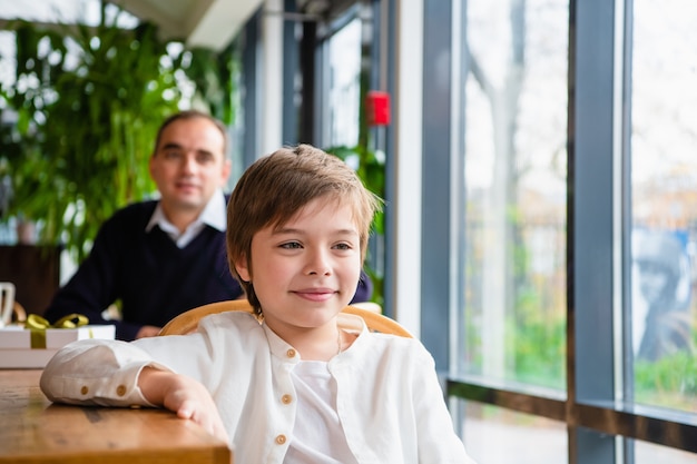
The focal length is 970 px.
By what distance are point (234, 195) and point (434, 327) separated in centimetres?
218

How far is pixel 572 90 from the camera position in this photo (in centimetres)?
267

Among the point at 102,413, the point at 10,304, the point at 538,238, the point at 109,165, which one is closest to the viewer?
the point at 102,413

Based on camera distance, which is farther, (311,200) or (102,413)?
(311,200)

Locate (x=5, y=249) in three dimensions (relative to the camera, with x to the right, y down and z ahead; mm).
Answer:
(-1749, 91, 4918)

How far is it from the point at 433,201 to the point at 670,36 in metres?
1.30

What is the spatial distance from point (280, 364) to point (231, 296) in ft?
5.17

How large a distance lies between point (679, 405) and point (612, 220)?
0.54 m

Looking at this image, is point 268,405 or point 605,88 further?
point 605,88

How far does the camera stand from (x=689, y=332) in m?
2.40

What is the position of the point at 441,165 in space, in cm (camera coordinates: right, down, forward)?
(35, -25, 365)

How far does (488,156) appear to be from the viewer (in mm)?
3477

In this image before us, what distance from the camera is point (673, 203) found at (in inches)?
97.3

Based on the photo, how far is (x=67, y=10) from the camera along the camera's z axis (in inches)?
276

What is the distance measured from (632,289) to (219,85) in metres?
4.01

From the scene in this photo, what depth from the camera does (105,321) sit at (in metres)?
2.67

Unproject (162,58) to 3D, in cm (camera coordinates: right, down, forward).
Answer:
(-118, -110, 610)

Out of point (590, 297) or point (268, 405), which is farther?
point (590, 297)

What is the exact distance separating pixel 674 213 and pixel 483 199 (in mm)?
1095

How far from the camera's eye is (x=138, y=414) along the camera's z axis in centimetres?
115

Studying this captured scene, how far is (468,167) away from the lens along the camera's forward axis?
3.65m

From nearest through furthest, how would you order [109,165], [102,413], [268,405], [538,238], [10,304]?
[102,413] → [268,405] → [10,304] → [538,238] → [109,165]

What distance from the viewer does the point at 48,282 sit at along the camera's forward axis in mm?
4961
